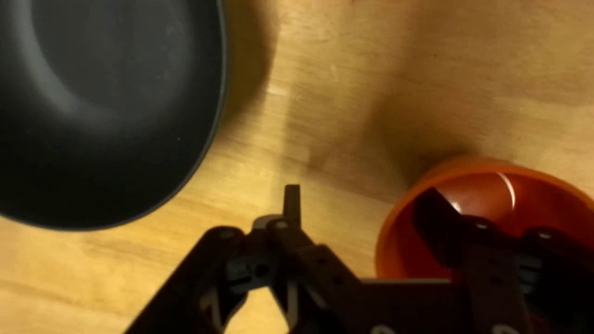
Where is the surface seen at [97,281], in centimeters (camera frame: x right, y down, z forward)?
(-16.1, 9.0, 27.3)

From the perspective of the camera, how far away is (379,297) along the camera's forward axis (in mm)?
80

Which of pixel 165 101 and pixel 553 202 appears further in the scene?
pixel 165 101

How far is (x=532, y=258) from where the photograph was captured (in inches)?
4.44

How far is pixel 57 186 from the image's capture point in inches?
7.35

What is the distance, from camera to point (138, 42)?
198mm

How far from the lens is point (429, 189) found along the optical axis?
0.158 m

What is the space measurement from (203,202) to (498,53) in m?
0.197

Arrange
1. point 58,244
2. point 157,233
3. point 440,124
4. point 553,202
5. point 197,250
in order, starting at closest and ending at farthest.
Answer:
point 197,250
point 553,202
point 440,124
point 157,233
point 58,244

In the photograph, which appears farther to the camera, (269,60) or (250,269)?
(269,60)

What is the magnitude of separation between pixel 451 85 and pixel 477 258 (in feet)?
0.389

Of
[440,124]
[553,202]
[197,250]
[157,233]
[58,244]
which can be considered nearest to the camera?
[197,250]

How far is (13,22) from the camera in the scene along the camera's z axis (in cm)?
19.7

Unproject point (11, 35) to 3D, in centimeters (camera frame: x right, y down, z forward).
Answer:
(-16.7, -7.7, 19.9)

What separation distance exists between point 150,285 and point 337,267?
22.0 cm

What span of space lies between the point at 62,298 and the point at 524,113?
36.1 centimetres

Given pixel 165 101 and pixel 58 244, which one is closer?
pixel 165 101

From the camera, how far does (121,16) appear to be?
19.3 centimetres

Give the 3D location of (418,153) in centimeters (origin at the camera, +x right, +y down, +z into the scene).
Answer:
(7.0, -0.9, 20.0)

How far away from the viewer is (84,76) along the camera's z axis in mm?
208

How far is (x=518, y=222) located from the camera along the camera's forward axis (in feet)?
0.636

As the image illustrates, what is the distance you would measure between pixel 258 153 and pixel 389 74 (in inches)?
3.58

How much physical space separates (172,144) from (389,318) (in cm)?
15.9
